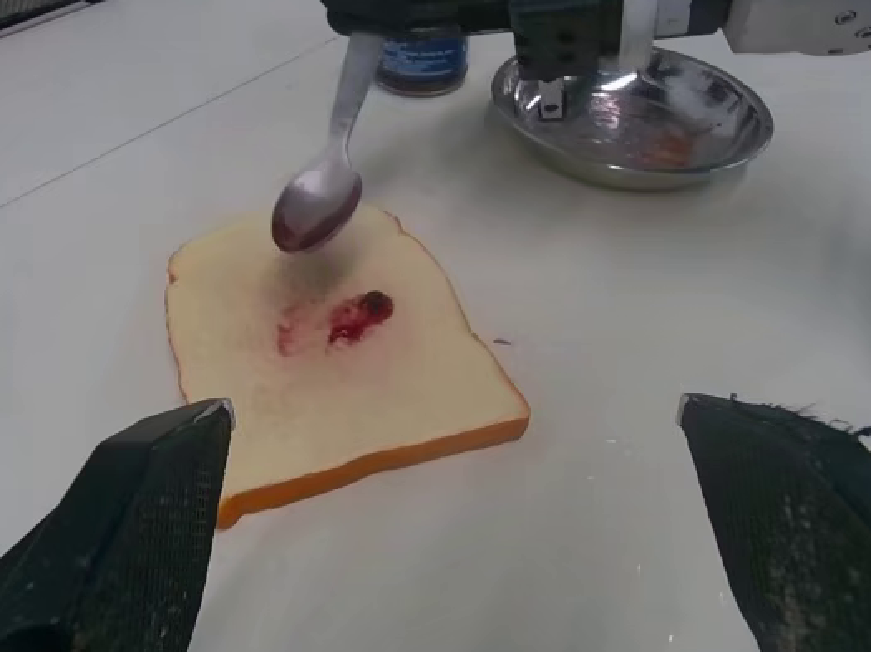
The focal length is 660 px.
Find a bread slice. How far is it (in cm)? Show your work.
Position in the image: (372, 384)
Edges: (181, 389), (460, 302)
Size in the image = √((460 - 181)² + (389 - 302)²) = 292 px
True size ≈ 11.5 cm
Depth = focal length × true size / size in the image = 660 × 11.5 / 292 = 26.0 cm
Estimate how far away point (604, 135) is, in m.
0.346
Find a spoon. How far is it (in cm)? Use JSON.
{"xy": [322, 204], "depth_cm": 26.1}
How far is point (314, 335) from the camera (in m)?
0.257
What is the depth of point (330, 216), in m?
0.264
